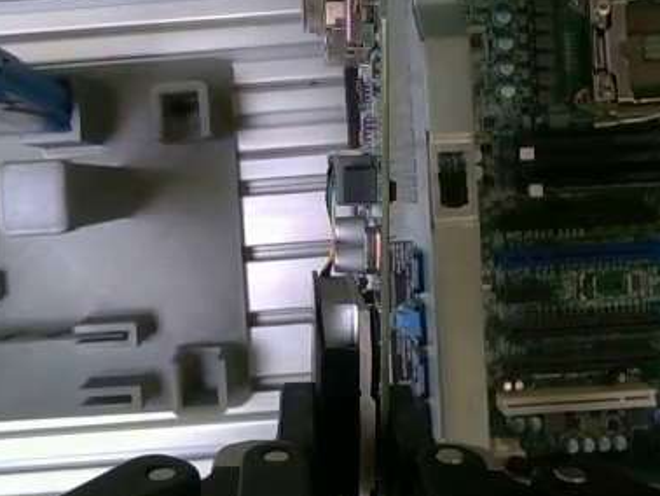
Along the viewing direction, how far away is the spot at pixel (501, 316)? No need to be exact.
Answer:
That's 401 millimeters.
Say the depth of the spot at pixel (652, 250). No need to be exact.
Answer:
Looks like 401 millimeters.
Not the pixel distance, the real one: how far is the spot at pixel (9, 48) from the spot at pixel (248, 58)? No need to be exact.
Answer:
It comes to 143 millimeters.
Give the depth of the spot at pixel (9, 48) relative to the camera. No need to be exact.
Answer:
Around 393 millimeters.
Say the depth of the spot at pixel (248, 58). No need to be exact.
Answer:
Roughly 401 millimeters.
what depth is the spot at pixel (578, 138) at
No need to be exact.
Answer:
It's roughly 391 millimeters from the lens.
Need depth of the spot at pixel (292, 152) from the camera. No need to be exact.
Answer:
The spot at pixel (292, 152) sits about 408 millimeters away.
